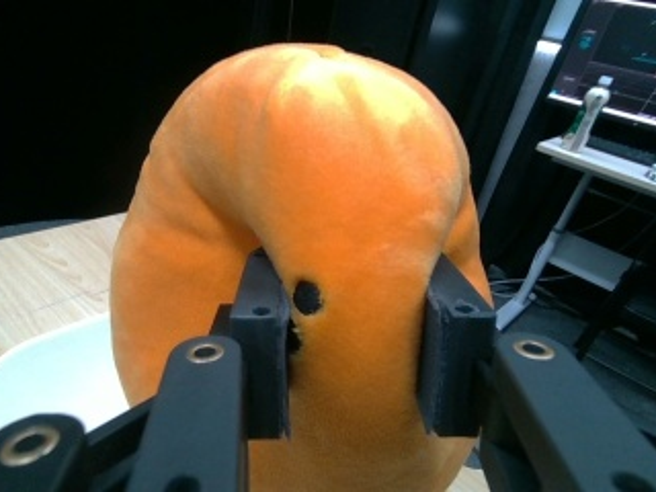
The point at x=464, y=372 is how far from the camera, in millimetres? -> 74mm.
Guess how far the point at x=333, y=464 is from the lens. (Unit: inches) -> 3.4in.
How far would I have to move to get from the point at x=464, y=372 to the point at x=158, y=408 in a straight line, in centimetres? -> 4.7cm.
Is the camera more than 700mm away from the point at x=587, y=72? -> Yep.
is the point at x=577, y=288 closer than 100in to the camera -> Yep.
